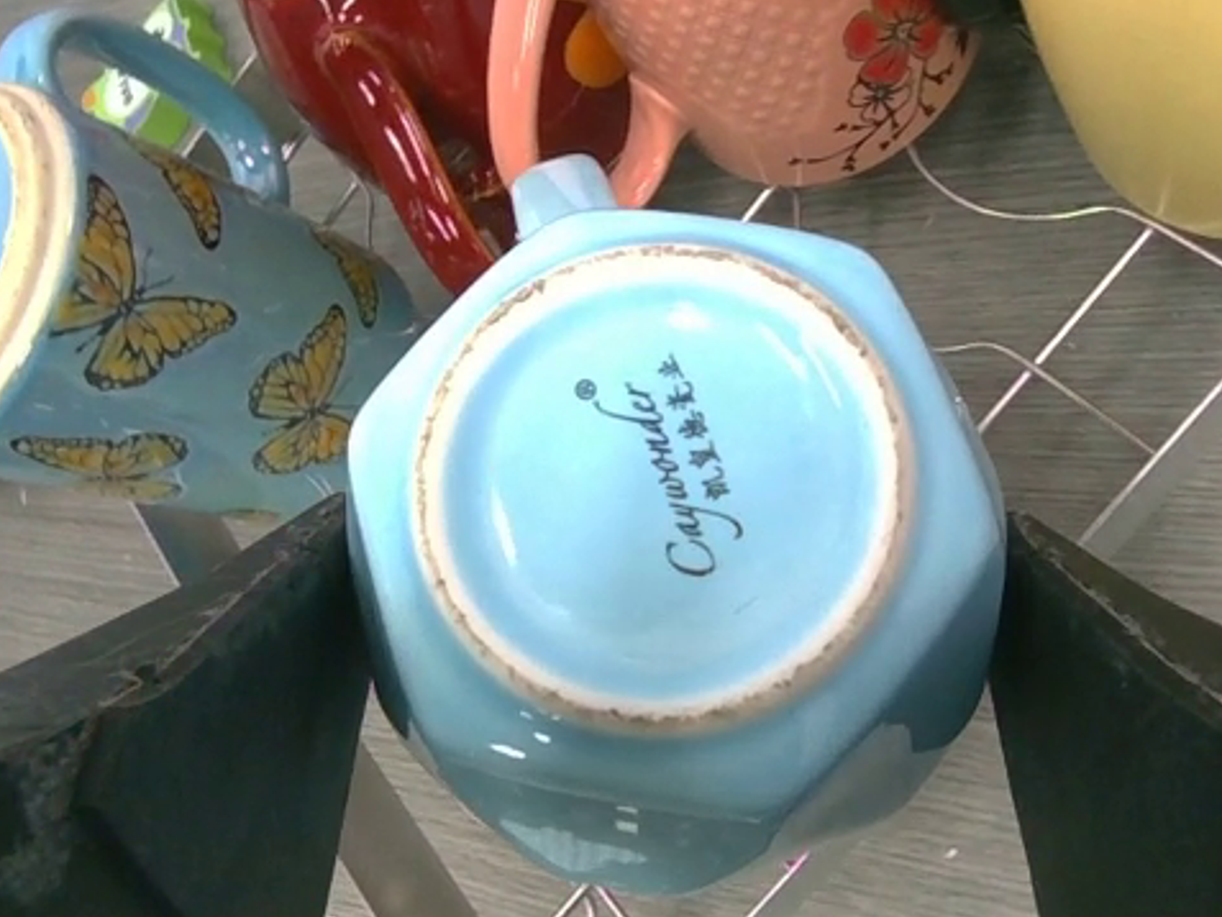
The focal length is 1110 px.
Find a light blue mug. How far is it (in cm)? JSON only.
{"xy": [677, 523], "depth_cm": 10.2}
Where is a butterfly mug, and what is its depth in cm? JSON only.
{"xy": [106, 331], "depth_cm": 22.7}
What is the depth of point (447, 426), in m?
0.10
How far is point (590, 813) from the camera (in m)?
0.10
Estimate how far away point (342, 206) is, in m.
0.42
